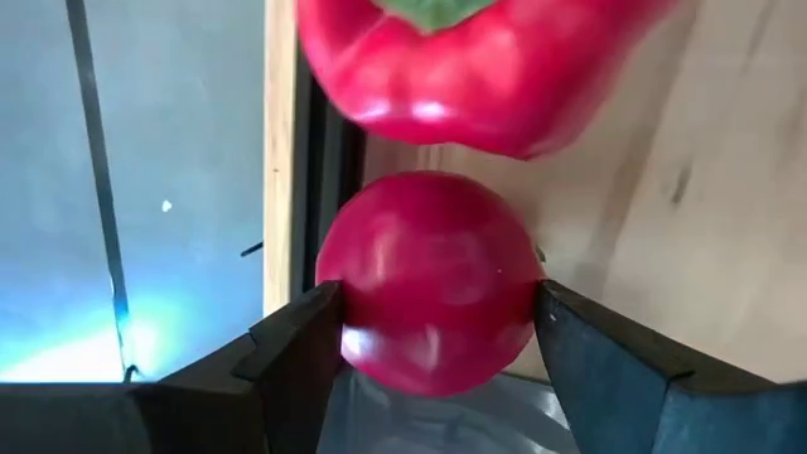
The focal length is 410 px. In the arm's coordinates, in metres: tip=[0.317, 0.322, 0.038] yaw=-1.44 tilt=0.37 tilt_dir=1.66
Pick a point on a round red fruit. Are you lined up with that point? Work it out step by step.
Round red fruit: at (433, 280)
Spot straight below the gripper: (444, 301)
Offset right in the image ≈ 0.000 m
Offset up in the image ≈ 0.011 m
Image right, in the arm's axes = (cos(yaw), sin(yaw)) = (cos(-1.44), sin(-1.44)) = (0.130, -0.991)
Image up, in the arm's axes = (-sin(yaw), cos(yaw)) = (0.991, 0.130)
Move = offset right * image right + offset up * image up = 0.000 * (0.130, -0.991) + 0.011 * (0.991, 0.130) = (0.011, 0.001) m
New position = tip + move = (0.317, 0.322) + (0.011, 0.001) = (0.328, 0.323) m
Length of the move = sqrt(0.011^2 + 0.001^2) = 0.011 m
Lined up (within 0.02 m)? 0.011 < 0.02, so yes
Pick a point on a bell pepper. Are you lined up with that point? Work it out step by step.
Bell pepper: at (460, 69)
Spot straight below the gripper: (444, 301)
Offset right in the image ≈ 0.009 m
Offset up in the image ≈ 0.056 m
Image right, in the arm's axes = (cos(yaw), sin(yaw)) = (cos(-1.44), sin(-1.44)) = (0.130, -0.991)
Image up, in the arm's axes = (-sin(yaw), cos(yaw)) = (0.991, 0.130)
Move = offset right * image right + offset up * image up = 0.009 * (0.130, -0.991) + 0.056 * (0.991, 0.130) = (0.057, -0.002) m
New position = tip + move = (0.317, 0.322) + (0.057, -0.002) = (0.374, 0.320) m
Length of the move = sqrt(0.057^2 + (-0.002)^2) = 0.057 m
Lined up (within 0.02 m)? 0.057 >= 0.02, so no
